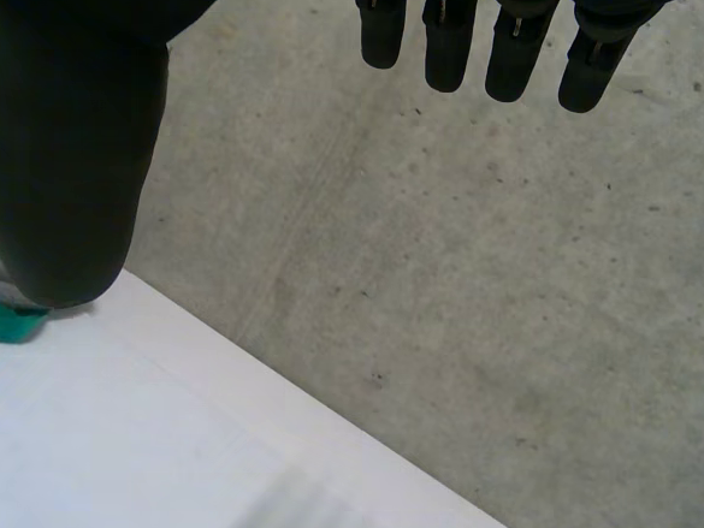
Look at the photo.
how far is it the spot at pixel <533, 213> to the spot at pixel <556, 47>
(a) 26 mm (b) 216 mm (c) 107 mm (d) 53 mm
(b)

how far is it the spot at pixel <403, 349> to the spot at pixel <125, 393>
(a) 167 mm (b) 349 mm (c) 730 mm (d) 80 mm
(b)

how far is it the spot at pixel <474, 182> to the spot at pixel <645, 422>
(a) 733 mm (b) 367 mm (c) 1464 mm (d) 184 mm
(b)

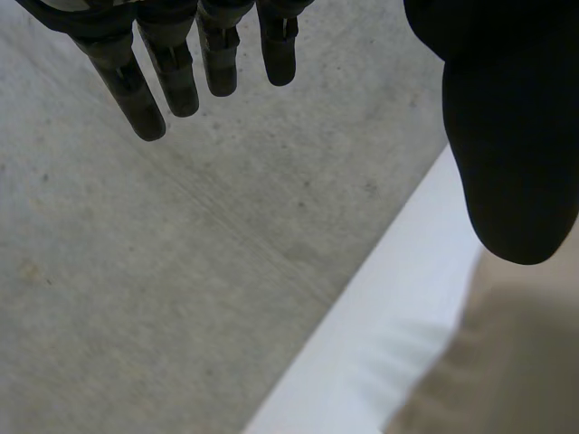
how far is it the spot at pixel <348, 270> to the spot at pixel <345, 40>
(a) 252 mm (b) 448 mm (c) 142 mm
(b)

how far is it the spot at pixel <289, 323> to the spot at pixel <308, 347>
(a) 92 mm (b) 52 mm
(b)

how far is it the spot at pixel <109, 98> to the spot at pixel <249, 379>
(a) 514 mm (b) 1115 mm
(a)

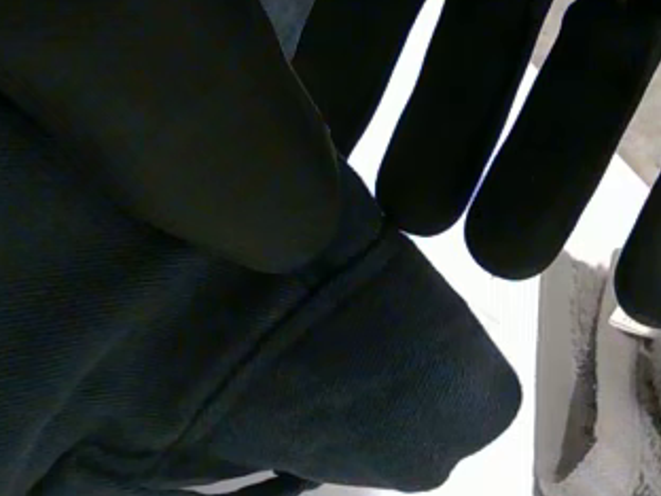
how far is it the spot at pixel <397, 179> to the spot at pixel <573, 484>
(a) 158 mm (b) 232 mm
(a)

how far is it the spot at pixel <583, 435> to the spot at pixel <611, 96>
(a) 192 mm (b) 88 mm
(a)

how far is it the spot at pixel <534, 316> to the spot at pixel <441, 162>
(a) 476 mm (b) 2016 mm (c) 979 mm (d) 231 mm
(d)

